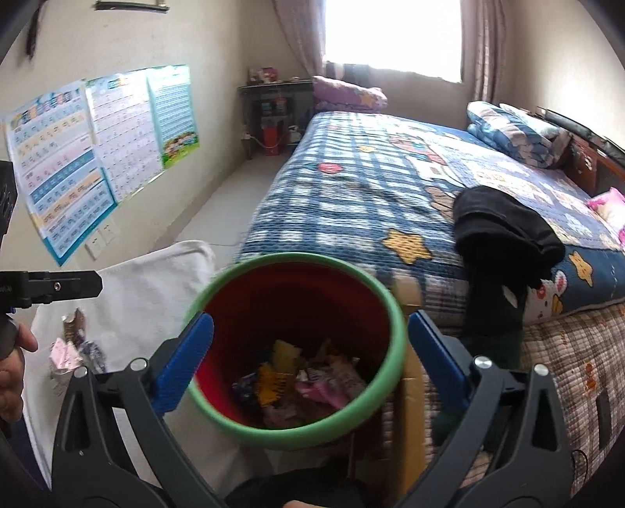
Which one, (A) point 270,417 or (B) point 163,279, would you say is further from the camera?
(B) point 163,279

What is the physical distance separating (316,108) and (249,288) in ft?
6.280

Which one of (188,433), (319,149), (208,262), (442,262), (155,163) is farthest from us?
(155,163)

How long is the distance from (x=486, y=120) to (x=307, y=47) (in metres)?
1.709

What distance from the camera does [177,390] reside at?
2.62 inches

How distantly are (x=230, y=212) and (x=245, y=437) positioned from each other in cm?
141.4

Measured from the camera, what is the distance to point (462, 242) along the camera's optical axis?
334 millimetres

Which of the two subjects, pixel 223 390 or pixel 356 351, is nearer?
pixel 223 390

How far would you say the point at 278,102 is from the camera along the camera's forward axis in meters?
2.055

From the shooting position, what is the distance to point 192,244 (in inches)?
18.45

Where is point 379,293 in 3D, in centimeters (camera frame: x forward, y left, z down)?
(25.6, -7.7, 5.3)

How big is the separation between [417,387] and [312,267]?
20.4 cm

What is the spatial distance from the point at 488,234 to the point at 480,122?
165.0 cm

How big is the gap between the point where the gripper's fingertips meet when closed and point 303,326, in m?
0.278

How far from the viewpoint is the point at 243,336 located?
1.107 feet

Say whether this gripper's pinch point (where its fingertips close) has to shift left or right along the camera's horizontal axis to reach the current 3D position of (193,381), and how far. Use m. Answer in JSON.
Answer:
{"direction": "left", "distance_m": 0.117}

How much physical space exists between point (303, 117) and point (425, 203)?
1983 millimetres

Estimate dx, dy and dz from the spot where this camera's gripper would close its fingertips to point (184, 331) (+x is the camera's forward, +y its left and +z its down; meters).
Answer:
(-0.043, 0.054, 0.000)

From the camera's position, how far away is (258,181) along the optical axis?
69.29 inches

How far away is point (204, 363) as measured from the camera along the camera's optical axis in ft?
0.805

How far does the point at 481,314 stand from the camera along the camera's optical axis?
30.3 cm

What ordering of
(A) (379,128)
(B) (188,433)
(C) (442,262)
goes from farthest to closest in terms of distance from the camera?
(A) (379,128)
(C) (442,262)
(B) (188,433)

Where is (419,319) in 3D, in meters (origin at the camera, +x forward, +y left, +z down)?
(0.097, -0.049, 0.033)

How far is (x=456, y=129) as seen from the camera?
150.5 cm

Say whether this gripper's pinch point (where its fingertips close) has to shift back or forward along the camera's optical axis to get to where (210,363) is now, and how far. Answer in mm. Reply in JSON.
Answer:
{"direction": "forward", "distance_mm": 130}

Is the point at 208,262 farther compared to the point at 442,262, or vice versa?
the point at 208,262

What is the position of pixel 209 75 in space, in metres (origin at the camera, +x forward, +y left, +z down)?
(1.292, 0.723, -1.214)
